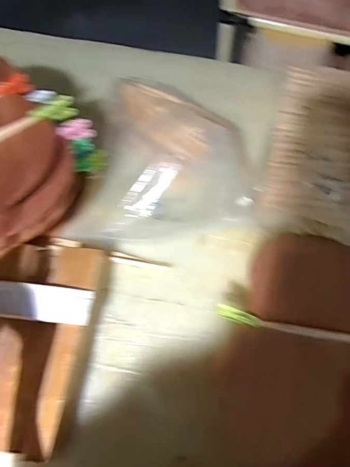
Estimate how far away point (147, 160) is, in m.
0.590
